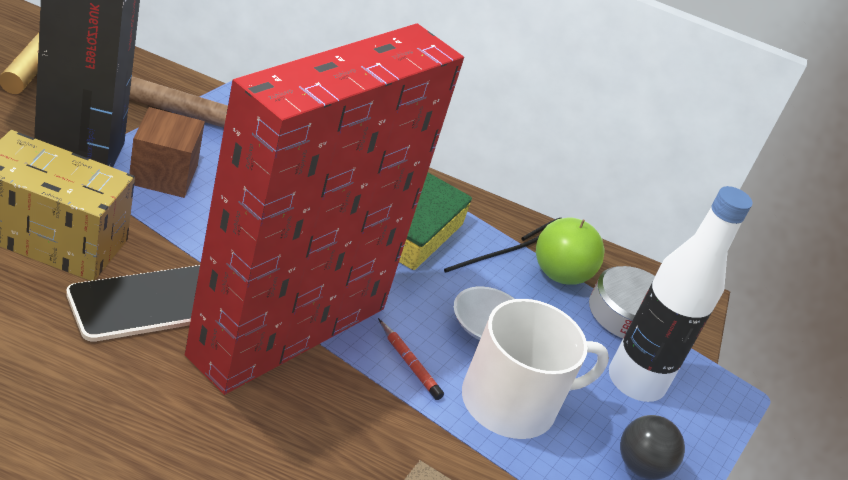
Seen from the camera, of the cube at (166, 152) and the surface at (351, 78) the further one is the cube at (166, 152).
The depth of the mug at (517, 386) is 38.6 inches.
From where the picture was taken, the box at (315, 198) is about 35.0 inches away.
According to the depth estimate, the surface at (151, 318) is 39.7 inches from the camera.
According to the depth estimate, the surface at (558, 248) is 45.9 inches from the camera.
